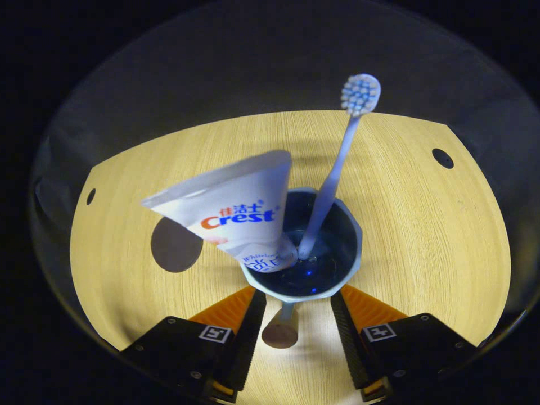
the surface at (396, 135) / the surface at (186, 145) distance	504 mm
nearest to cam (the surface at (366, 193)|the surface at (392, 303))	The surface at (392, 303)
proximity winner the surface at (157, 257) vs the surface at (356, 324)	The surface at (356, 324)
